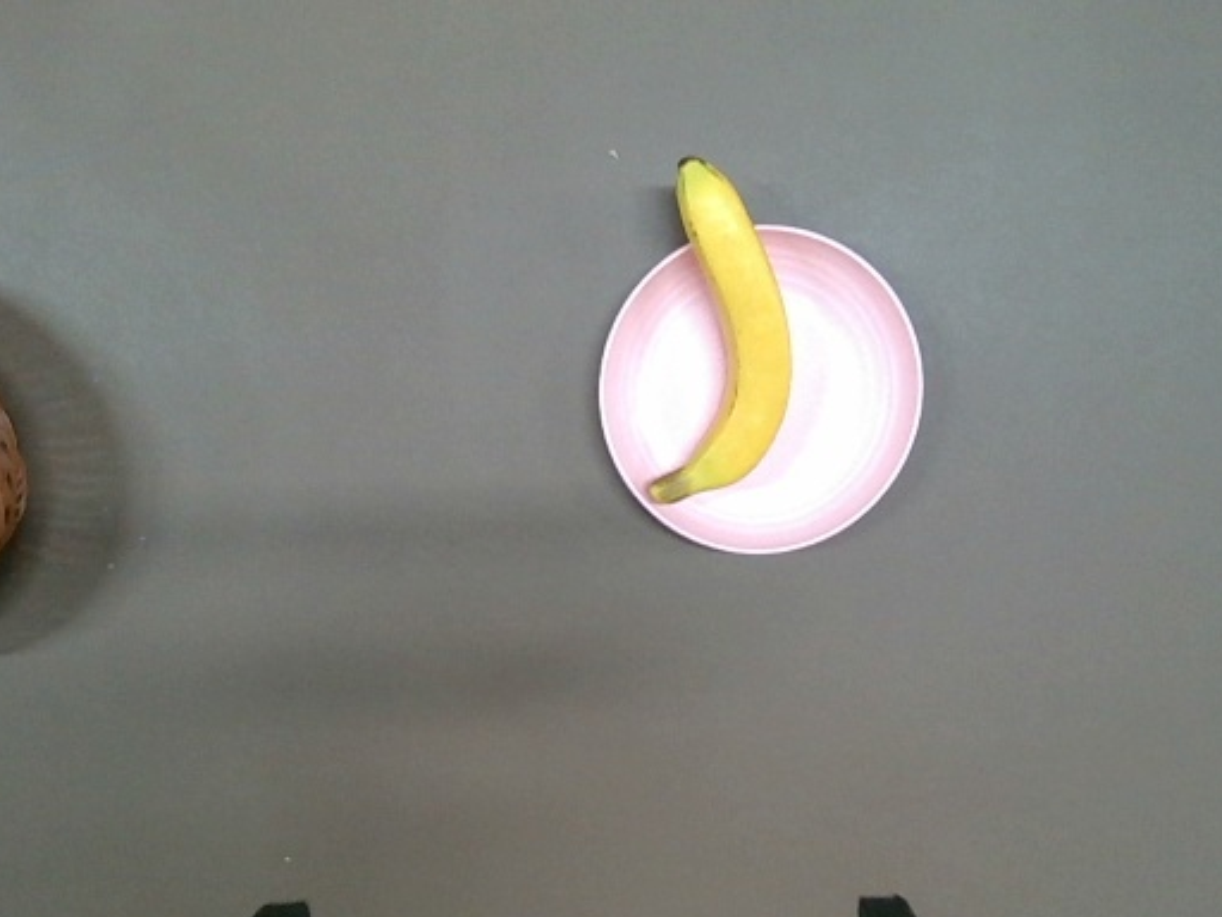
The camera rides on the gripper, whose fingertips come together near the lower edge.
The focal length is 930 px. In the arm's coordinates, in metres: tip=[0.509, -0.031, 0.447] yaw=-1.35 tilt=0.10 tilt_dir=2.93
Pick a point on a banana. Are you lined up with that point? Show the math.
Banana: pixel (745, 287)
Spot straight below the gripper: (651, 530)
Error right in the image ≈ 0.056 m
Error up in the image ≈ 0.145 m
Image right, in the arm's axes = (cos(yaw), sin(yaw)) = (cos(-1.35), sin(-1.35)) = (0.219, -0.976)
Image up, in the arm's axes = (-sin(yaw), cos(yaw)) = (0.976, 0.219)
Move = error right × image right + error up × image up = 0.056 × (0.219, -0.976) + 0.145 × (0.976, 0.219) = (0.154, -0.023) m
New position = tip + move = (0.509, -0.031) + (0.154, -0.023) = (0.663, -0.054) m
Length of the move = √(0.154² + (-0.023)²) = 0.156 m
Lined up (within 0.02 m)? 0.156 ≥ 0.02, so no
